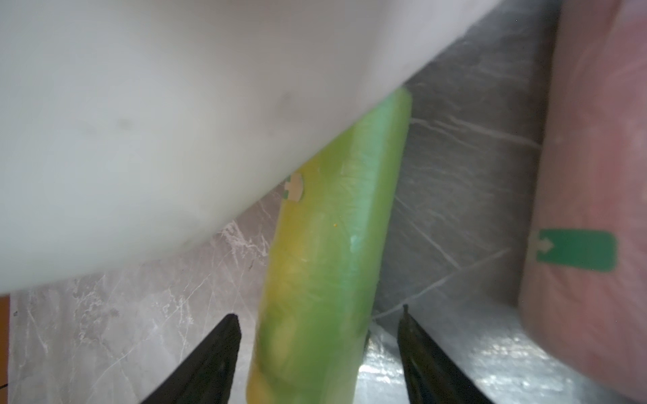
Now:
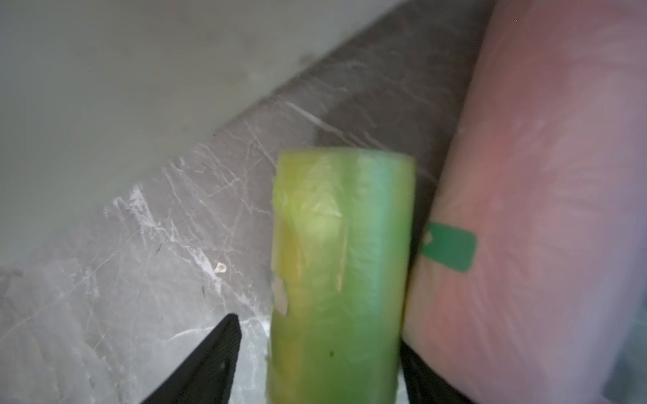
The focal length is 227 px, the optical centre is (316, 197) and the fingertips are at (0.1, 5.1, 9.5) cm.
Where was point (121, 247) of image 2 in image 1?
[213, 270]
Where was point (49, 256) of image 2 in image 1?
[143, 291]
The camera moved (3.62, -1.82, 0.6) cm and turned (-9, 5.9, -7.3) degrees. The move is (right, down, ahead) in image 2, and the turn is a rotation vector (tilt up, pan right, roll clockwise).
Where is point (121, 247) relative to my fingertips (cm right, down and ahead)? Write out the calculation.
Match in image 1: (213, 270)
Lens distortion: small
Corrected for the turn = (213, 270) rotated by (9, -5.9, 7.3) degrees = (181, 220)
Parallax in x = 181 − 121 = 60 px
Pixels from centre = 181 − 316 = -135 px
Depth = (focal length × move right − pixels from centre × move ahead) / parallax = (227 × 3.62 − (-135) × 0.6) / 60 = (821.74 − (-81)) / 60 = 902.74 / 60 = 15.0 cm
Right of the camera ≈ -12.9 cm
Down from the camera ≈ 3.1 cm
From the fingertips = (right, down, depth) − fingertips = (-12.9, 3.1, 15.0) − (0.1, 5.1, 9.5) = (-13.0, -2.0, 5.5) cm
Would closing now pinch that exact spot? no
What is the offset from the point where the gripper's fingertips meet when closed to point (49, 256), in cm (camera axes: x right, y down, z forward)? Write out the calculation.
Match in image 1: (143, 291)
Lens distortion: small
Corrected for the turn = (143, 291) rotated by (9, -5.9, 7.3) degrees = (103, 233)
Parallax in x = 103 − 49 = 54 px
Pixels from centre = 103 − 316 = -213 px
Depth = (focal length × move right − pixels from centre × move ahead) / parallax = (227 × 3.62 − (-213) × 0.6) / 54 = (821.74 − (-127.8)) / 54 = 949.54 / 54 = 17.6 cm
Right of the camera ≈ -20.8 cm
Down from the camera ≈ 4.3 cm
From the fingertips = (right, down, depth) − fingertips = (-20.8, 4.3, 17.6) − (0.1, 5.1, 9.5) = (-20.9, -0.8, 8.1) cm
Would closing now pinch that exact spot? no
